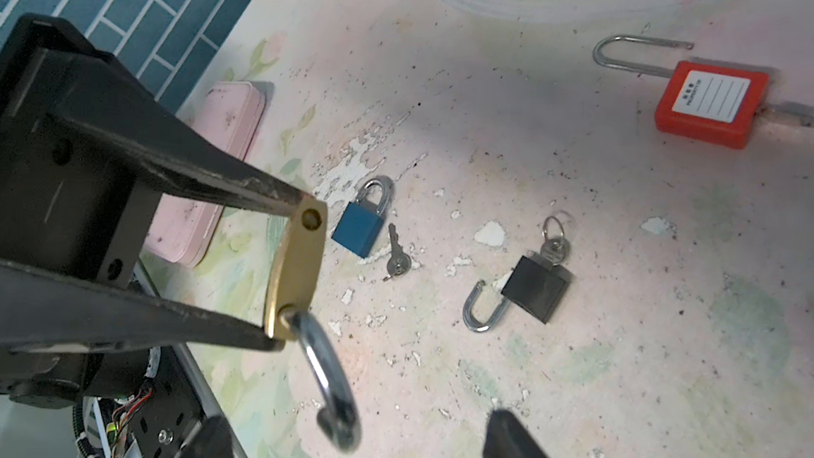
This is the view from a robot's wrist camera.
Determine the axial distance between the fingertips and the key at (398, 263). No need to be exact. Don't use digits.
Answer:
Twenty-four centimetres.
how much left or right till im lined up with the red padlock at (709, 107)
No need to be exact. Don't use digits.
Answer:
Right twenty-one centimetres.
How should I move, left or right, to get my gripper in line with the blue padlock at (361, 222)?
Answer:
Right.
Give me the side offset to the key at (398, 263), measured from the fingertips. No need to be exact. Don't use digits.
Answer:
Right four centimetres.
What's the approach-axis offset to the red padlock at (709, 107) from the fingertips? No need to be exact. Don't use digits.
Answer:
Twenty centimetres.
